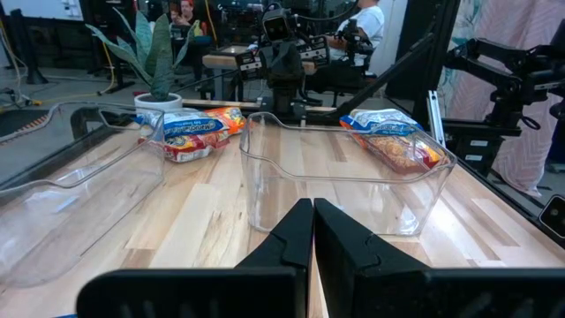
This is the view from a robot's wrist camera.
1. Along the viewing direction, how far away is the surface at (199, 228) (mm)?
365 millimetres.
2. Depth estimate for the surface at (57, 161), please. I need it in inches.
18.8 inches.
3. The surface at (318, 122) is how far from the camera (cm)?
78.5 centimetres.
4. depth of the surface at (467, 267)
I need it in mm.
330 millimetres.
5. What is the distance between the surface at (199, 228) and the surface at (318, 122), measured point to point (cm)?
50.3 centimetres.
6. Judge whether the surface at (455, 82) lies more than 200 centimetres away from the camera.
Yes.
